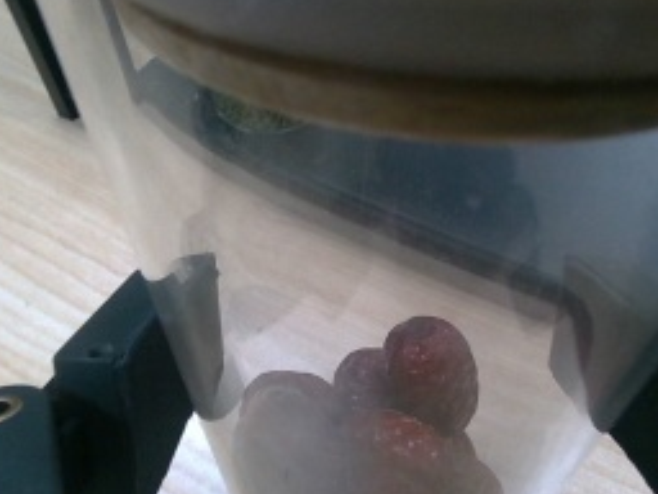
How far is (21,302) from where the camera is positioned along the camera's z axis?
7.93 inches

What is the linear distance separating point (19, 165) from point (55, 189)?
0.027 metres

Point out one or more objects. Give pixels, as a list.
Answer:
- clear jar (376, 330)

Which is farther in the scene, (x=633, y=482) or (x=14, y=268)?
(x=14, y=268)

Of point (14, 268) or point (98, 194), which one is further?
point (98, 194)

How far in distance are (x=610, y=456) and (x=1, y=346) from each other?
19.6 centimetres

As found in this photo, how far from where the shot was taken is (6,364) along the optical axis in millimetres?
185

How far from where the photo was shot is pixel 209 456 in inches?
6.36

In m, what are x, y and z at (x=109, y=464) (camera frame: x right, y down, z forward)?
(-0.028, 0.028, 0.072)

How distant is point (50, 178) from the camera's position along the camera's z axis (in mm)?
248

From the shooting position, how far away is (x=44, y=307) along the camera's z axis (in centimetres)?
20.0

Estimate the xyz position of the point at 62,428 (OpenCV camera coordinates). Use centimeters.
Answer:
(-3.2, 2.2, 6.8)

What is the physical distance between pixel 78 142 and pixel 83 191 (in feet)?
0.121

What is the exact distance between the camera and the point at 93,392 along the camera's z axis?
6.9 centimetres

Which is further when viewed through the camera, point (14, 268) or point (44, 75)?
point (44, 75)

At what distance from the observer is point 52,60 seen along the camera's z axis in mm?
257

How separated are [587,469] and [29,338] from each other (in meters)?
0.181

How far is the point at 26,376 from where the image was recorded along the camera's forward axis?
18.1cm
